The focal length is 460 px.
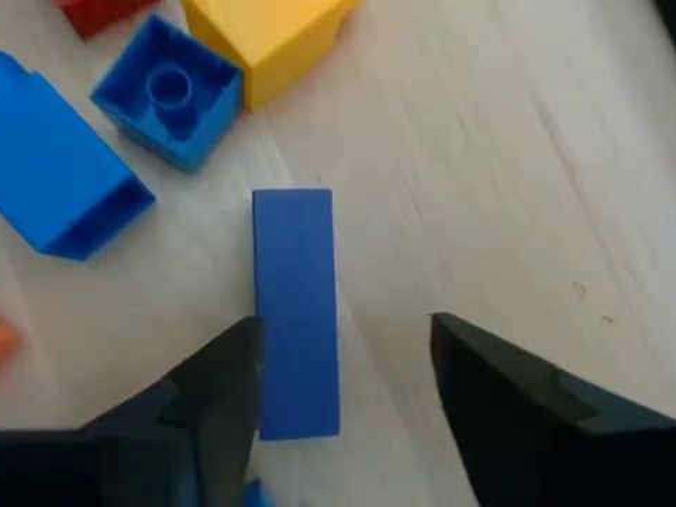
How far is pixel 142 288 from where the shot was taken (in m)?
0.141

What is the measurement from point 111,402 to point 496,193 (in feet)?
0.480

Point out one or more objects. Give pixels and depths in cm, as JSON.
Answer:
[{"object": "long blue bar", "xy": [295, 303], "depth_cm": 13.3}, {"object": "yellow block", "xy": [262, 35], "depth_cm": 12.4}, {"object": "small blue cube", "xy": [166, 92], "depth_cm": 13.1}, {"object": "blue studded brick", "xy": [38, 147], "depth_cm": 11.0}]

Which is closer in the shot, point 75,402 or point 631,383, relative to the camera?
point 75,402

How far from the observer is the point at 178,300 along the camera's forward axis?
143 mm

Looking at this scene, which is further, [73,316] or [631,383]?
[631,383]

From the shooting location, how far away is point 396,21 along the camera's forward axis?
0.167m

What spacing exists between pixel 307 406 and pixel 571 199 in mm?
120

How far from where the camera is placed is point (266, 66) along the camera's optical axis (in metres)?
0.130

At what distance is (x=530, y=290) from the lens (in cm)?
16.6

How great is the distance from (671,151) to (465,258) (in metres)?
0.093

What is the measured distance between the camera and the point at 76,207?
0.110 metres

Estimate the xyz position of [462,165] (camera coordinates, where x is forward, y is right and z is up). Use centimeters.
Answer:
(16.6, 4.4, 3.1)

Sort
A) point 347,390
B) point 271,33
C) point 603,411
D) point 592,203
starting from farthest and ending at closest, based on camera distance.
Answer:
point 592,203 > point 347,390 > point 271,33 > point 603,411

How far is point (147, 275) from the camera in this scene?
0.465 feet

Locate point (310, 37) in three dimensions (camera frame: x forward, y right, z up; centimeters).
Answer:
(13.6, -0.8, 6.4)

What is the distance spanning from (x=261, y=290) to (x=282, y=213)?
0.077 ft

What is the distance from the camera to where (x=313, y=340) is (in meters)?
0.134
